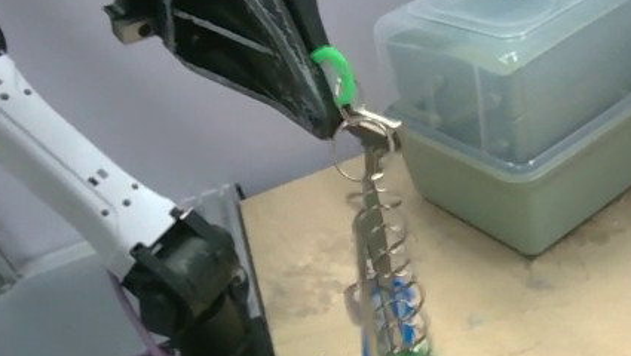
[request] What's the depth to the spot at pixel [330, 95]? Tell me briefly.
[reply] The distance from the camera to the spot at pixel [330, 95] is 24.8 cm.
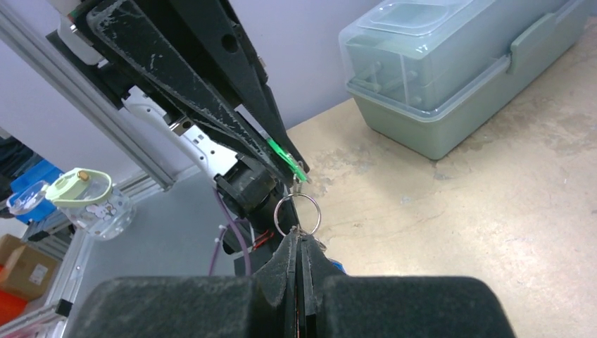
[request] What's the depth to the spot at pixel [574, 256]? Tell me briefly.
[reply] The distance from the camera to the spot at pixel [574, 256] is 35.8 cm.
